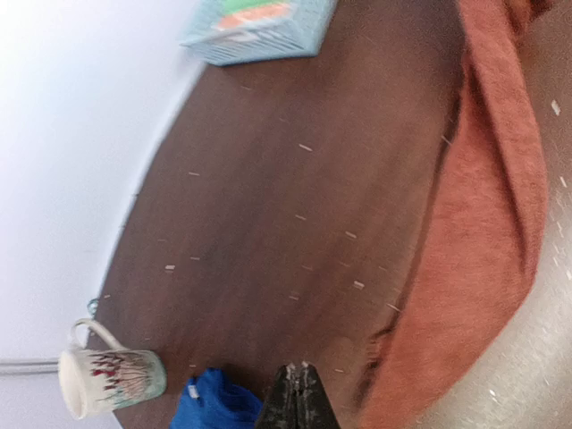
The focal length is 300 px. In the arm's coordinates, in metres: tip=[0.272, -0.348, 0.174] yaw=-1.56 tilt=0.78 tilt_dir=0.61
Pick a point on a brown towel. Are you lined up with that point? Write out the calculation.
Brown towel: pixel (474, 279)
Going straight down, the gripper lands at: (395, 319)
Gap right in the picture ≈ 0.070 m
Gap up in the picture ≈ 0.032 m
Picture right, in the arm's axes = (cos(yaw), sin(yaw)) = (cos(-1.56), sin(-1.56)) = (0.011, -1.000)
Picture up, in the arm's axes = (-sin(yaw), cos(yaw)) = (1.000, 0.011)
Move = gap right × picture right + gap up × picture up = 0.070 × (0.011, -1.000) + 0.032 × (1.000, 0.011) = (0.033, -0.070) m
Goal = tip + move = (0.272, -0.348) + (0.033, -0.070) = (0.305, -0.418) m
Length of the move = √(0.033² + (-0.070)²) = 0.077 m
Lined up (within 0.02 m)? 0.077 ≥ 0.02, so no
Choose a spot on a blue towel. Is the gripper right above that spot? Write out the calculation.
Blue towel: pixel (213, 402)
Going straight down, the gripper lands at: (395, 319)
Gap right in the picture ≈ -0.174 m
Gap up in the picture ≈ -0.098 m
Picture right, in the arm's axes = (cos(yaw), sin(yaw)) = (cos(-1.56), sin(-1.56)) = (0.011, -1.000)
Picture up, in the arm's axes = (-sin(yaw), cos(yaw)) = (1.000, 0.011)
Move = gap right × picture right + gap up × picture up = -0.174 × (0.011, -1.000) + (-0.098) × (1.000, 0.011) = (-0.100, 0.173) m
Goal = tip + move = (0.272, -0.348) + (-0.100, 0.173) = (0.172, -0.175) m
Length of the move = √((-0.100)² + 0.173²) = 0.200 m
Lined up (within 0.02 m)? 0.200 ≥ 0.02, so no
